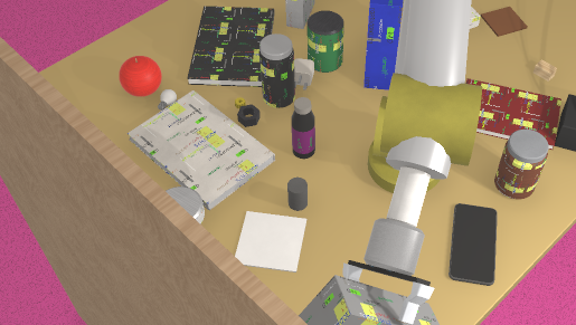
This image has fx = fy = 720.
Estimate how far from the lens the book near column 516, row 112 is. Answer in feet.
The camera is 4.6 feet from the book near column 516, row 112.

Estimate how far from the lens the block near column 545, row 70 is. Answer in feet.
The camera is 4.8 feet from the block near column 545, row 70.

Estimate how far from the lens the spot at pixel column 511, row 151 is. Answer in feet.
The camera is 4.0 feet from the spot at pixel column 511, row 151.

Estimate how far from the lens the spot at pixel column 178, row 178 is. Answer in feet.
The camera is 4.3 feet from the spot at pixel column 178, row 178.

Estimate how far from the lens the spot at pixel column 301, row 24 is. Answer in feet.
The camera is 5.2 feet from the spot at pixel column 301, row 24.

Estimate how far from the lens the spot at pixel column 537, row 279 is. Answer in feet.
The camera is 7.1 feet from the spot at pixel column 537, row 279.

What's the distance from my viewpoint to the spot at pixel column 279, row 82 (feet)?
That's 4.5 feet.

